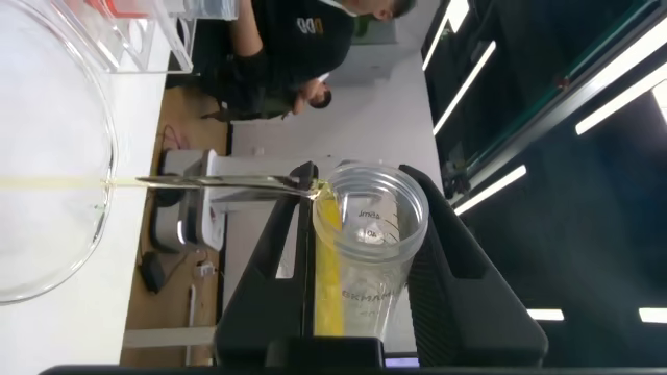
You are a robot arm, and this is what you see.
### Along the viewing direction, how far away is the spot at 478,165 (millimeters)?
4392 mm.

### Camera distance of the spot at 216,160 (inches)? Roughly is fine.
80 in.

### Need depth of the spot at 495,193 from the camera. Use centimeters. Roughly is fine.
441 cm.

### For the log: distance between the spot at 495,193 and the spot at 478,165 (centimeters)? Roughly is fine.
43 cm.

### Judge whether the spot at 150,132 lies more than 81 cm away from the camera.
No.

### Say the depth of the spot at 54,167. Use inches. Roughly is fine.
9 in.

